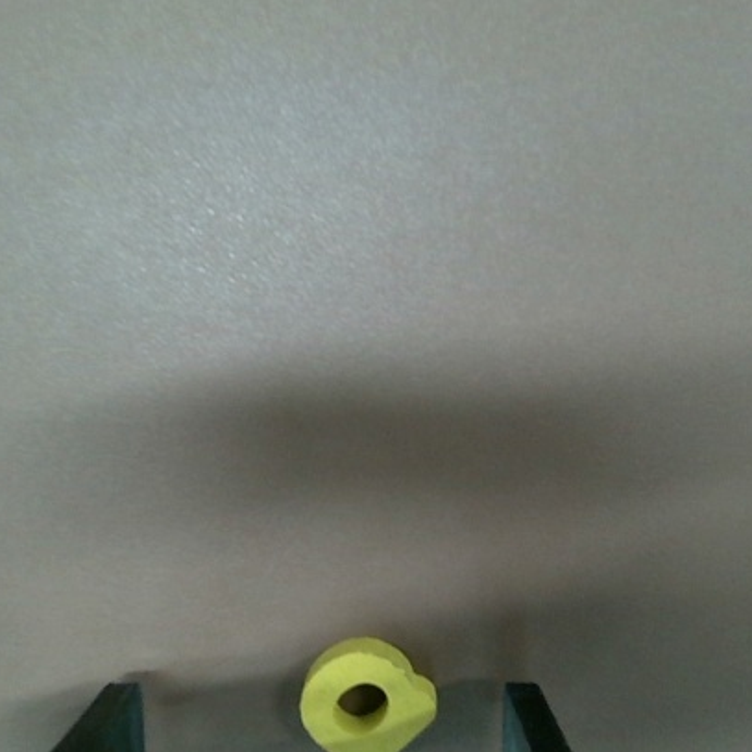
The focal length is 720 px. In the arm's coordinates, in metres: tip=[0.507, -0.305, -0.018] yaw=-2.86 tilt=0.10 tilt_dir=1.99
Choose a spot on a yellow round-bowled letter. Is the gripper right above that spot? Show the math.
Yellow round-bowled letter: pixel (363, 703)
Where the gripper would land: (322, 707)
Gap right in the picture ≈ 0.009 m
Gap up in the picture ≈ 0.009 m
Picture right, in the arm's axes = (cos(yaw), sin(yaw)) = (cos(-2.86), sin(-2.86)) = (-0.961, -0.278)
Picture up, in the arm's axes = (-sin(yaw), cos(yaw)) = (0.278, -0.961)
Move = gap right × picture right + gap up × picture up = 0.009 × (-0.961, -0.278) + 0.009 × (0.278, -0.961) = (-0.006, -0.011) m
New position = tip + move = (0.507, -0.305) + (-0.006, -0.011) = (0.501, -0.316) m
Length of the move = √((-0.006)² + (-0.011)²) = 0.013 m
Lined up (within 0.02 m)? 0.013 < 0.02, so yes
